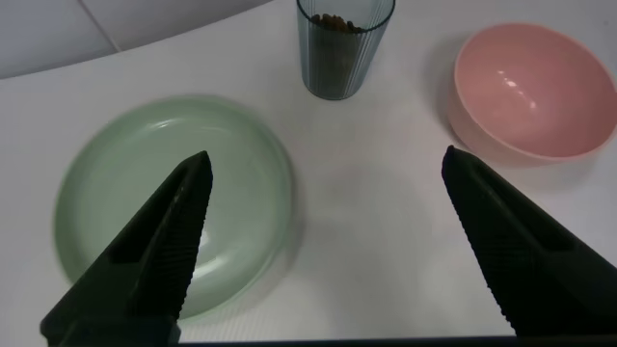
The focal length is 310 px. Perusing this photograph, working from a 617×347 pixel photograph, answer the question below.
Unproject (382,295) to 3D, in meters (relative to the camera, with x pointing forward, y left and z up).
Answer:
(0.277, -0.071, -0.110)

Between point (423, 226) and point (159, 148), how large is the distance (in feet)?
0.898

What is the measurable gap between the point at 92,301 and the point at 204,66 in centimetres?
33.8

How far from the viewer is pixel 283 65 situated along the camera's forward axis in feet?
1.189

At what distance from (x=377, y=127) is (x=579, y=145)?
0.589 feet

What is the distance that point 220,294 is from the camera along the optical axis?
0.869 ft

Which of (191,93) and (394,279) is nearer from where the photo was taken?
(394,279)

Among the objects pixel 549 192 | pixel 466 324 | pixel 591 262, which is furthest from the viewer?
pixel 549 192

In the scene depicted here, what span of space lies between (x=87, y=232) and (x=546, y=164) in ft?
1.341

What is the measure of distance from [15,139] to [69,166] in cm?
10.0

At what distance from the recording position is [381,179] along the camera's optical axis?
31.6cm

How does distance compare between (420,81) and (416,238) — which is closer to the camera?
(416,238)

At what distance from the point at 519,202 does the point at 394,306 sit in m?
0.219

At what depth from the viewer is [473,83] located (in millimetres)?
328

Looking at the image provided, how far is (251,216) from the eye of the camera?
0.967 ft

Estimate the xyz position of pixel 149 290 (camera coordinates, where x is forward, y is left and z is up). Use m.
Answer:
(0.072, 0.035, -0.027)

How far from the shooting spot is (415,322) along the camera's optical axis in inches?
10.62

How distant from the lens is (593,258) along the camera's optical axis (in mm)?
71

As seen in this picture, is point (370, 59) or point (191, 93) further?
point (191, 93)

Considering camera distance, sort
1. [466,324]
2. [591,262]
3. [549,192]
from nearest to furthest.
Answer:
[591,262] < [466,324] < [549,192]

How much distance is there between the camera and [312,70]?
0.308m

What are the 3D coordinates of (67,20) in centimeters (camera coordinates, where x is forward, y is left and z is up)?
(34.9, 26.6, 17.2)

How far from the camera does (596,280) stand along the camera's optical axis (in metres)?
0.066
